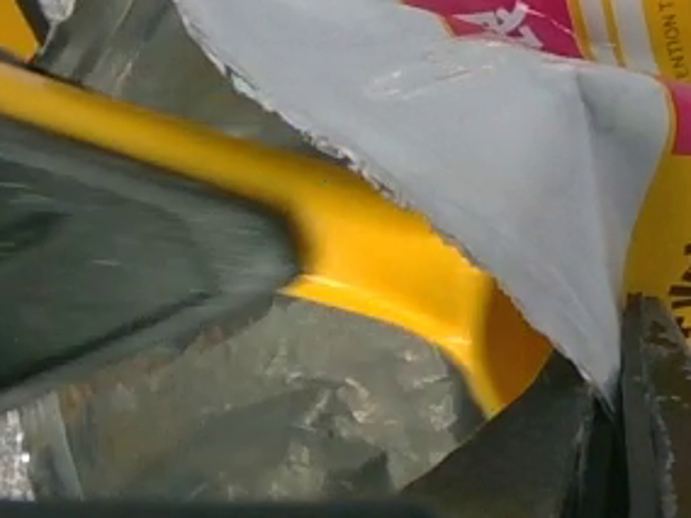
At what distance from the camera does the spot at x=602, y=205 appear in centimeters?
13.5 centimetres
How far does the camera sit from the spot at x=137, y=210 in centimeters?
16.9 centimetres
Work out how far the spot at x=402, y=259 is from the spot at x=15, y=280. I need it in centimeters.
5.7 centimetres
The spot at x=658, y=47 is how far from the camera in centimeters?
17.1 centimetres
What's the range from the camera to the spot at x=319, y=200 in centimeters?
17.8 centimetres
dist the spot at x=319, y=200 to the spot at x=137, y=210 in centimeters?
2.7 centimetres
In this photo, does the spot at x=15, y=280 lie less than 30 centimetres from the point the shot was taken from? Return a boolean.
True
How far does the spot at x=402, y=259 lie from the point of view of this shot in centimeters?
17.5 centimetres
